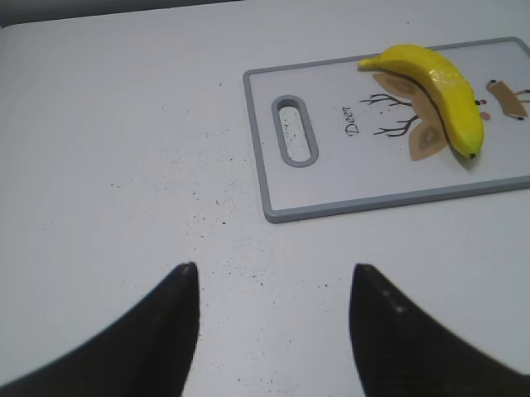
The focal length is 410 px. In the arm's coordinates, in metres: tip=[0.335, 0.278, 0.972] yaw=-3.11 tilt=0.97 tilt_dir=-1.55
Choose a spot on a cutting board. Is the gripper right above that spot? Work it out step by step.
Cutting board: at (331, 186)
Where the gripper would land: below the picture
Offset right in the picture ≈ 0.063 m
Offset up in the picture ≈ 0.191 m
Picture right, in the arm's axes = (cos(yaw), sin(yaw)) = (cos(-3.11), sin(-3.11)) = (-1.000, -0.032)
Picture up, in the arm's axes = (-sin(yaw), cos(yaw)) = (0.032, -1.000)
Move = offset right × picture right + offset up × picture up = 0.063 × (-1.000, -0.032) + 0.191 × (0.032, -1.000) = (-0.057, -0.193) m
New position = tip + move = (0.335, 0.278) + (-0.057, -0.193) = (0.278, 0.085) m
Length of the move = √((-0.057)² + (-0.193)²) = 0.201 m
Lined up (within 0.02 m)? 0.201 ≥ 0.02, so no
